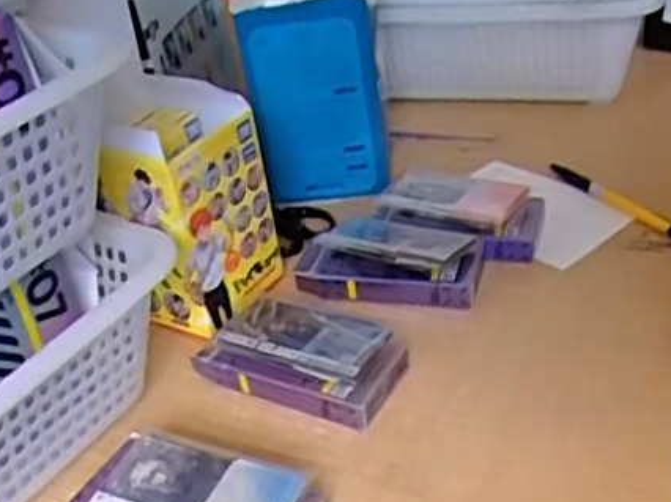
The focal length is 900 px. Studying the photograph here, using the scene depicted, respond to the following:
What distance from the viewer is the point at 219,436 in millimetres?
542

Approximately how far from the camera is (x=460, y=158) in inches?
32.90

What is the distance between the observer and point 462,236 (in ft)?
2.09

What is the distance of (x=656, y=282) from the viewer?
622 millimetres

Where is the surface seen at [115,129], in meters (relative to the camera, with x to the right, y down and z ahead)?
(-0.134, -0.074, 0.548)

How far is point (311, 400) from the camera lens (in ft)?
1.77

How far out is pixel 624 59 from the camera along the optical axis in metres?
0.88

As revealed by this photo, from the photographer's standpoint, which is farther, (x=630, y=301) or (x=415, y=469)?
(x=630, y=301)

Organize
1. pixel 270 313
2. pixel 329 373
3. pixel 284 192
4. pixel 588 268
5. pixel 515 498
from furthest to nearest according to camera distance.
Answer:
pixel 284 192, pixel 588 268, pixel 270 313, pixel 329 373, pixel 515 498

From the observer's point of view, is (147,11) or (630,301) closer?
(630,301)

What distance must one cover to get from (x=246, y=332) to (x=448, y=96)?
43.2 centimetres

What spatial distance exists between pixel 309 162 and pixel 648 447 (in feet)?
1.22

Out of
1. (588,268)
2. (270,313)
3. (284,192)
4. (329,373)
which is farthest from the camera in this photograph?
(284,192)

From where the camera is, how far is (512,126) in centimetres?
92.1

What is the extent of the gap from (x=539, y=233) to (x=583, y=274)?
0.05 meters

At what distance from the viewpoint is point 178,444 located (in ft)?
1.60

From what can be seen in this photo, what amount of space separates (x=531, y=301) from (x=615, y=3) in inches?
12.72

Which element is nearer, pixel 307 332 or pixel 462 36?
pixel 307 332

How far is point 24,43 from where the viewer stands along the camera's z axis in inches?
17.93

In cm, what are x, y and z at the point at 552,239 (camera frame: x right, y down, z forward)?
(16.2, -0.8, 67.8)

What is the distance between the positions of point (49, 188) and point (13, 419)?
120mm

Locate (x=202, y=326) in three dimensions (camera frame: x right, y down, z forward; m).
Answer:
(-0.091, 0.052, 0.616)

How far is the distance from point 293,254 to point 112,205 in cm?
16.1
